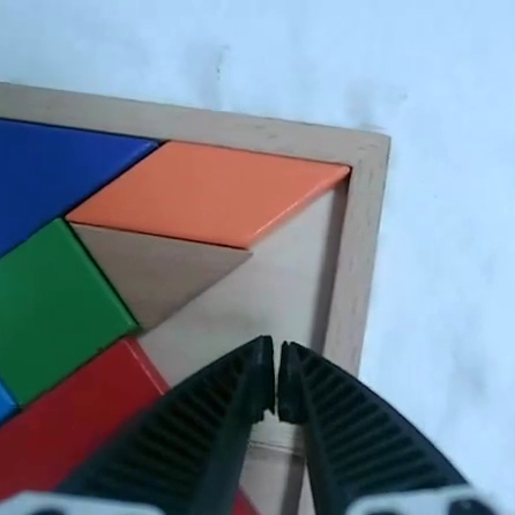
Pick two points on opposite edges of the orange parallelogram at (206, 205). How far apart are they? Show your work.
Physical size ≈ 2.8 cm
Edges: (201, 241), (215, 146)
Size in pixels = sqrt((215 - 201)^2 + (241 - 146)^2) = 96 px
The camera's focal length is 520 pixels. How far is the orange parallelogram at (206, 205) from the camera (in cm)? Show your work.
Distance = focal length * physical size / size in pixels = 520 * 2.8 / 96 = 15.2 cm
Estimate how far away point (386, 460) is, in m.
0.089
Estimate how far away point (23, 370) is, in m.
0.139
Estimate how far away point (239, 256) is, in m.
0.146
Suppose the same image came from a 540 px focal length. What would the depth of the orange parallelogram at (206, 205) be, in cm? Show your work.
Distance = focal length * physical size / size in pixels = 540 * 2.8 / 96 = 15.8 cm
